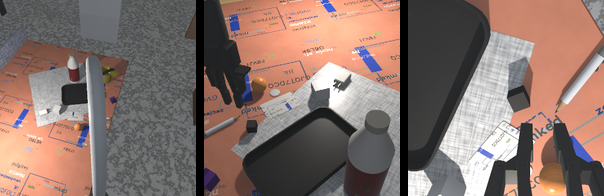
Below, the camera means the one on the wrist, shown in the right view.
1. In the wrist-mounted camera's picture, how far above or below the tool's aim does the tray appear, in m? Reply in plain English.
In the end effector frame, the vertical misalignment between the approach axis and the tray is 0.033 metres up.
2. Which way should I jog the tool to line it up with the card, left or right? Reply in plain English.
To bring the tool in line with the card, nudge it left.
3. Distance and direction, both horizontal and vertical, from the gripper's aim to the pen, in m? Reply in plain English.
Getting the TCP in line with the pen takes 0.050 metres to the right and 0.020 metres up.
